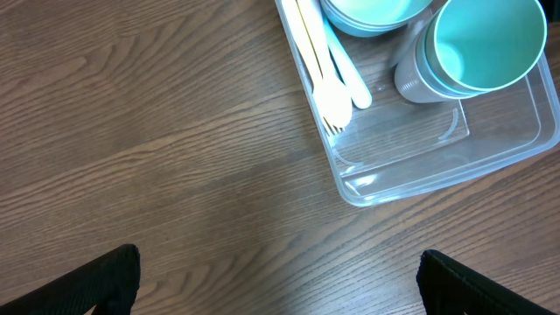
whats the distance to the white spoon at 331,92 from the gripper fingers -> 243 mm.
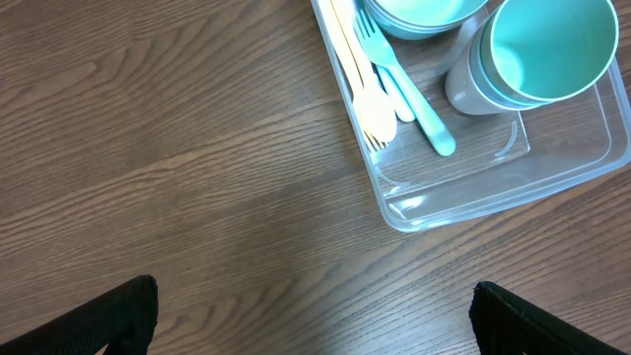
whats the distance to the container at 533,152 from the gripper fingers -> 312 mm.
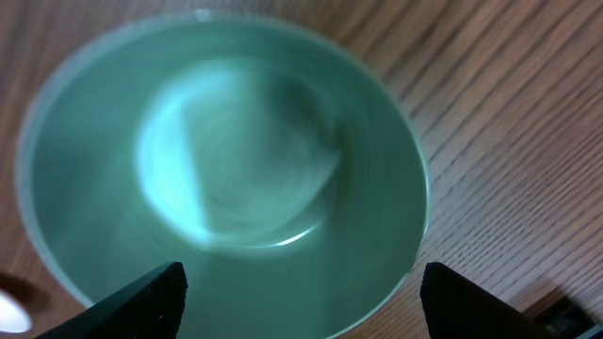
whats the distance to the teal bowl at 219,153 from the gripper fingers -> 65 mm.
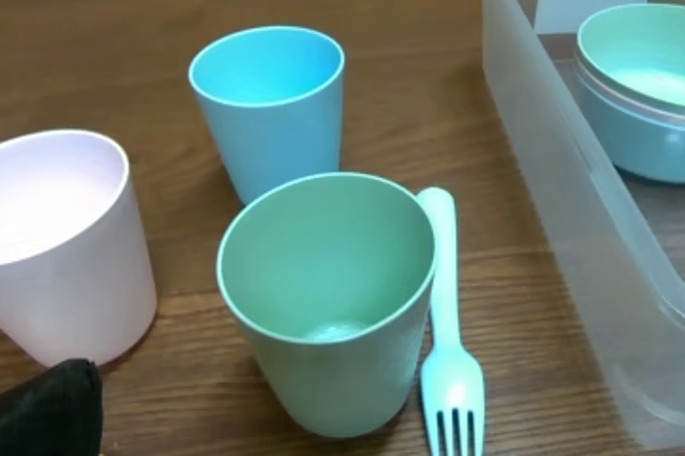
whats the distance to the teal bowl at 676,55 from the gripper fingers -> 367 mm.
